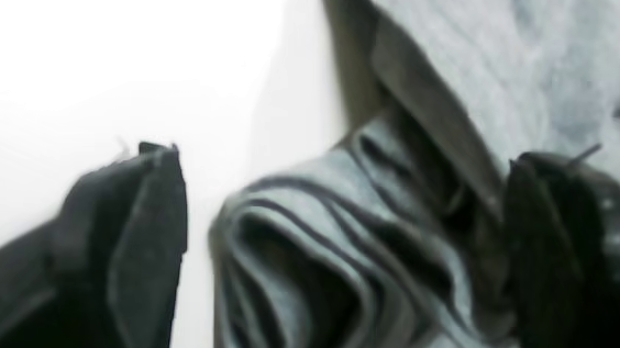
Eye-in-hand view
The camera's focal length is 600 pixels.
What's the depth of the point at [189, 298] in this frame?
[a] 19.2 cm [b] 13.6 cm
b
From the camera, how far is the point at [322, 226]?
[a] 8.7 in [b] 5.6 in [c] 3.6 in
b
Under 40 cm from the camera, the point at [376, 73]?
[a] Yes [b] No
a
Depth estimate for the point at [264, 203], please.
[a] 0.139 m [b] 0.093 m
a
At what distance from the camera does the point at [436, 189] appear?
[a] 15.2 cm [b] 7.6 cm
a
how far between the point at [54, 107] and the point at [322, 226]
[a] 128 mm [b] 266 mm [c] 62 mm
c
